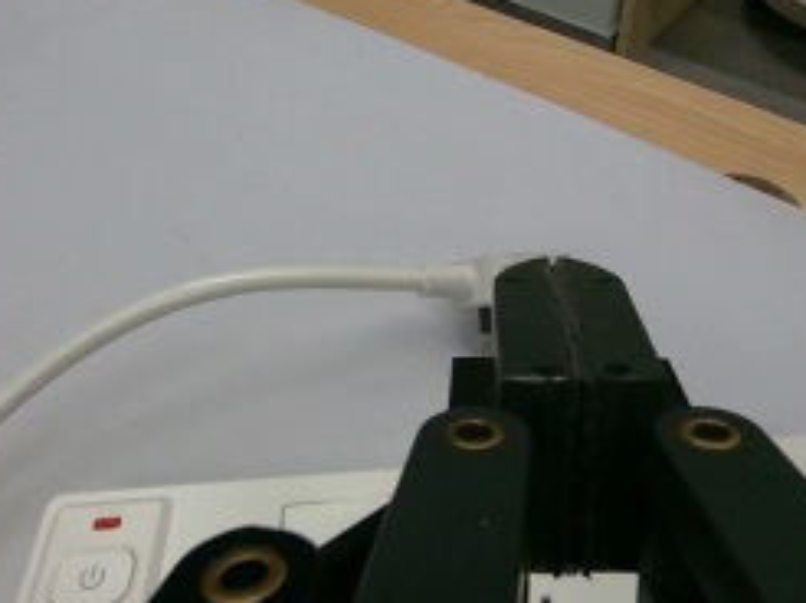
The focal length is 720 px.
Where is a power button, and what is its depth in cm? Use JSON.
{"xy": [93, 578], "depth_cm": 17.0}
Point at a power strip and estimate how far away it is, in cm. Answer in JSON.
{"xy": [116, 535], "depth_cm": 17.8}
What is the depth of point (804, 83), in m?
1.567
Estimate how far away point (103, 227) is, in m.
0.289
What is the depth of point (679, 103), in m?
0.405
